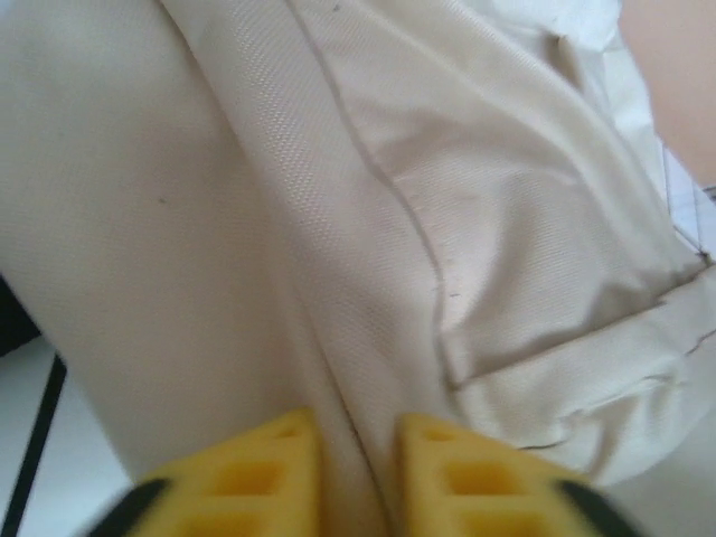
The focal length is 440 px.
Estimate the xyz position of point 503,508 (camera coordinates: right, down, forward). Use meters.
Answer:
(0.020, 0.032, 0.059)

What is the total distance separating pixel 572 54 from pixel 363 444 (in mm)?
253

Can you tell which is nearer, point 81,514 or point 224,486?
point 224,486

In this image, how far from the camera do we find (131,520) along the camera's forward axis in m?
0.056

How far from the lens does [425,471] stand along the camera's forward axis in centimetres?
6.7

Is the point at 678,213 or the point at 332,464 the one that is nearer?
the point at 332,464

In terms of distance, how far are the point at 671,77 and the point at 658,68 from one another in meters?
0.023

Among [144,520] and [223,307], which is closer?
[144,520]

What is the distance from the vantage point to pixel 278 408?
106 millimetres

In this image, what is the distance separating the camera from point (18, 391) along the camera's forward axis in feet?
0.354

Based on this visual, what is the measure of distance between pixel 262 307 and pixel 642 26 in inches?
18.35

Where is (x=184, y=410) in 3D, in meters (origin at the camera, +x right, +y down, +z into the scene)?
(-0.040, 0.032, 0.101)

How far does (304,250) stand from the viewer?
0.097m

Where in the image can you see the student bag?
(369,200)

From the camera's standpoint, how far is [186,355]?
0.340ft

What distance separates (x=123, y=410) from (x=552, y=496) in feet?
0.288

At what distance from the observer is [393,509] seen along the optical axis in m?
0.084

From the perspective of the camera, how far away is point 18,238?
0.323 feet
